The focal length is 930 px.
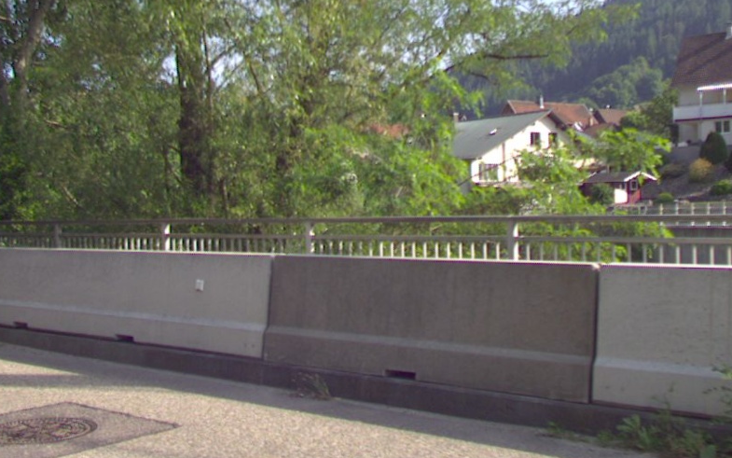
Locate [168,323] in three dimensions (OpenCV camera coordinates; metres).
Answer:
(-1.90, 0.88, 8.89)

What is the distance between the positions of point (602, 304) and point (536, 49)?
33.3 feet

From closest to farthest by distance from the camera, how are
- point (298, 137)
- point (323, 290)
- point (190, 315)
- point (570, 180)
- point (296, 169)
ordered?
1. point (323, 290)
2. point (190, 315)
3. point (570, 180)
4. point (296, 169)
5. point (298, 137)

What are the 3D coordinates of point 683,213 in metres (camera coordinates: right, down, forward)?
(2.44, -0.12, 7.29)

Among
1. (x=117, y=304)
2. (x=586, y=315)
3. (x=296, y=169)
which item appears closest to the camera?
(x=586, y=315)

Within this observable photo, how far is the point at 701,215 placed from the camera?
23.6ft

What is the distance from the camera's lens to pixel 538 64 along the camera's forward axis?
53.0 ft

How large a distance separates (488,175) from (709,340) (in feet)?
15.5

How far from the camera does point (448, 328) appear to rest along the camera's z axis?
22.9 feet

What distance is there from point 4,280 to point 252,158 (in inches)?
137

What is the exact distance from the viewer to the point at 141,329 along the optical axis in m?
9.18

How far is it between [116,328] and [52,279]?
4.63ft

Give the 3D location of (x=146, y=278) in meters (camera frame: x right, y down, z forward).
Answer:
(-2.20, 0.48, 9.24)

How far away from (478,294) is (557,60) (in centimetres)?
954

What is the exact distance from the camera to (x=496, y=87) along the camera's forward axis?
16877 millimetres

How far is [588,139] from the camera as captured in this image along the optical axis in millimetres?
9881

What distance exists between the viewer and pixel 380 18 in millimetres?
12935

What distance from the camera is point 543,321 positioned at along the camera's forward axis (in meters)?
6.52

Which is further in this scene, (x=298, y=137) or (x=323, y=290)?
(x=298, y=137)

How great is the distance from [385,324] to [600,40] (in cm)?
1034

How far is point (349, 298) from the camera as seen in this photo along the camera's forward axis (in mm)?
7559

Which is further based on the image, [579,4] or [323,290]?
[579,4]

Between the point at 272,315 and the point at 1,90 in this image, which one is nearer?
the point at 272,315
